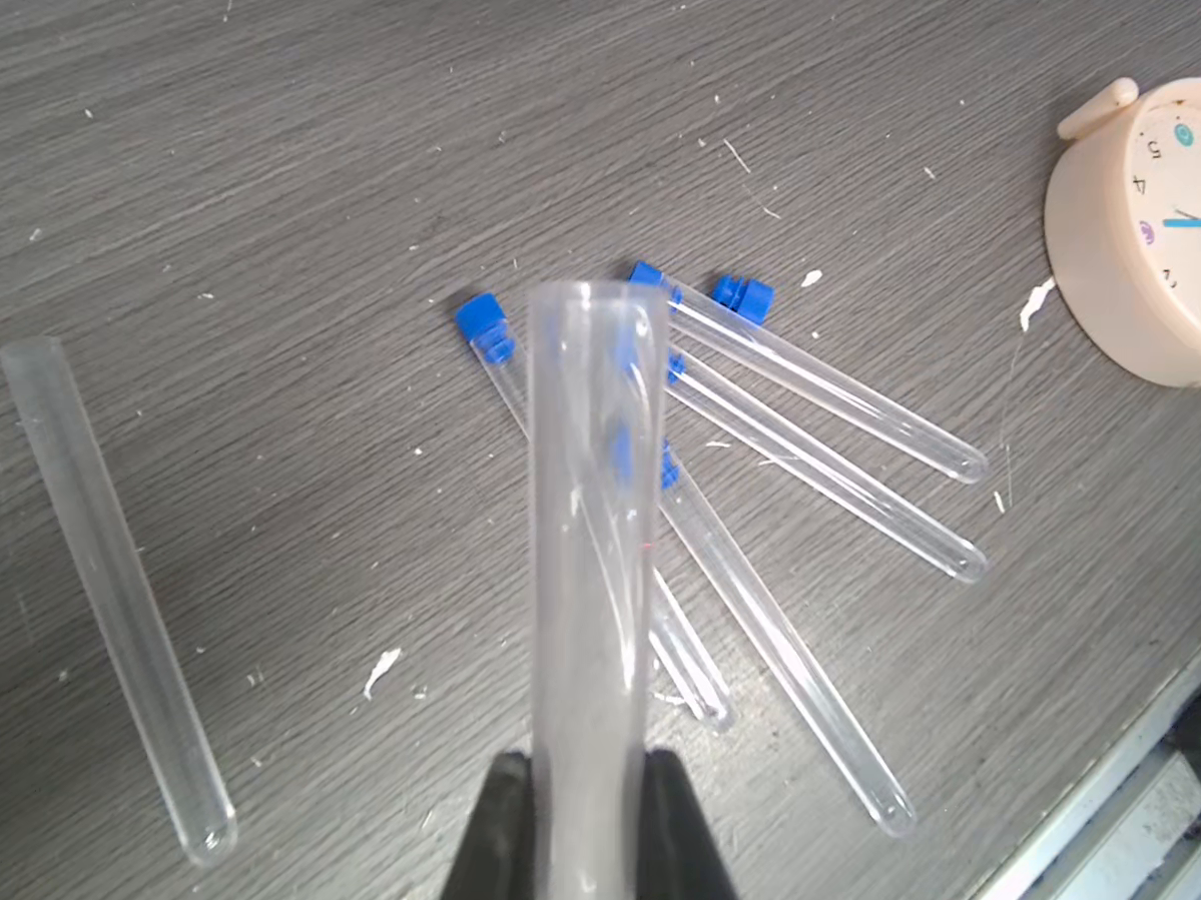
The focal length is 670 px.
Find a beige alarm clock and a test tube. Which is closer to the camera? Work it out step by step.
Beige alarm clock: pixel (1193, 216), depth ≈ 28.7 cm
Test tube: pixel (71, 467), depth ≈ 20.0 cm
Compare the depths: 20.0 < 28.7
Answer: test tube
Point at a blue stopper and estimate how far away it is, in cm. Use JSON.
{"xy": [479, 316], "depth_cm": 22.3}
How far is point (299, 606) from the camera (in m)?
0.207
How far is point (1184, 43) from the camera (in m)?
0.353
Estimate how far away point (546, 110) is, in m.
0.260
